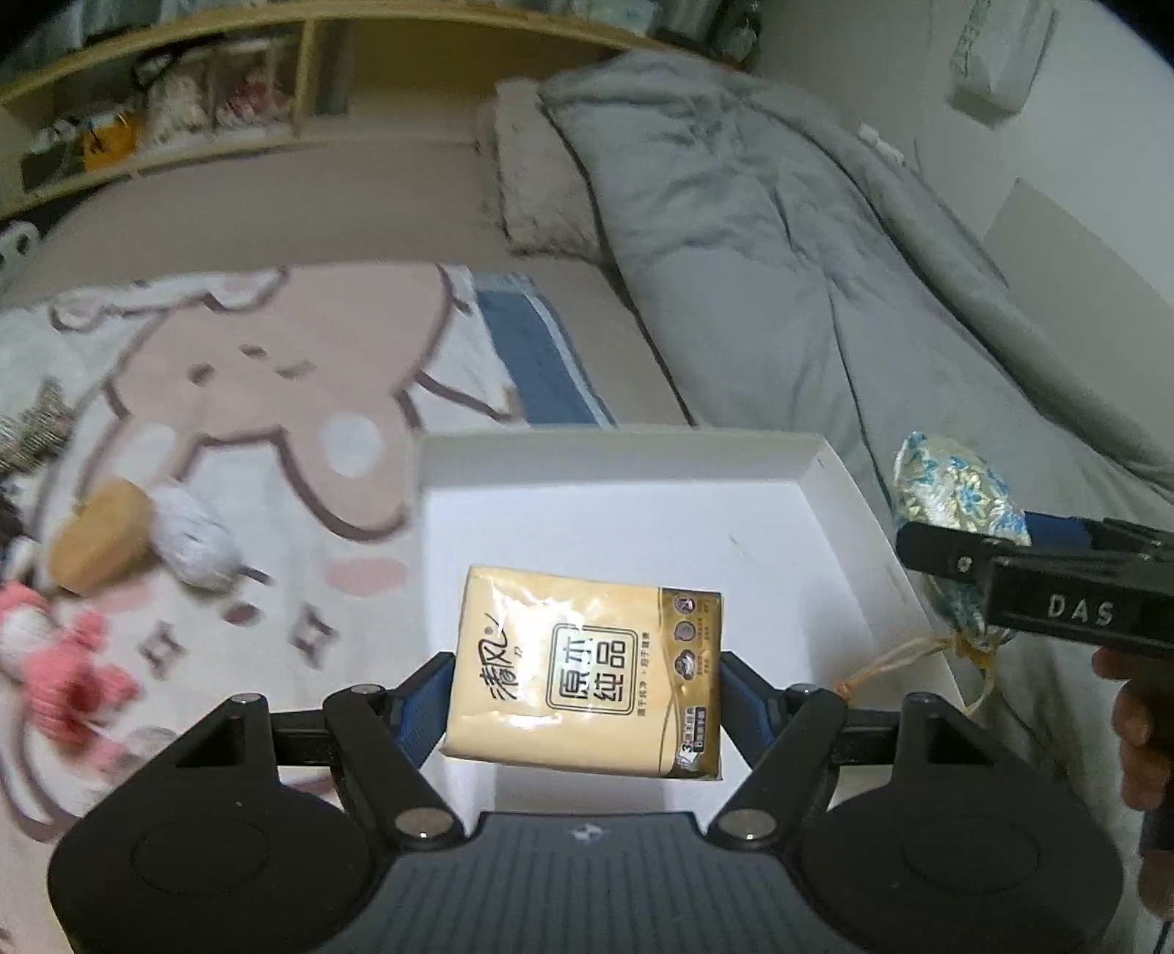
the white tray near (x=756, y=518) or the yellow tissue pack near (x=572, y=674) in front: the yellow tissue pack
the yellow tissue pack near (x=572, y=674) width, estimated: 0.063 metres
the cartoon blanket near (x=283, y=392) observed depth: 0.371 metres
